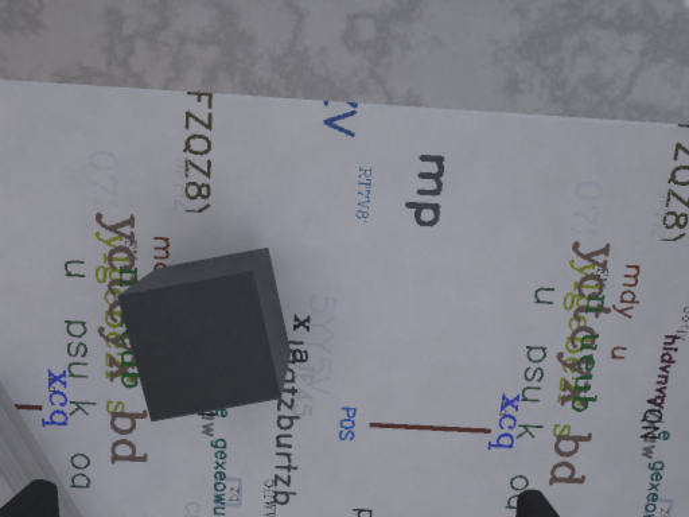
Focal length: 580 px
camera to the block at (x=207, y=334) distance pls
About 0.217m from the camera.
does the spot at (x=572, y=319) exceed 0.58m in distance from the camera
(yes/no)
No.
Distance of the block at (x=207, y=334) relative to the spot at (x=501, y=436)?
Approximately 0.156m.
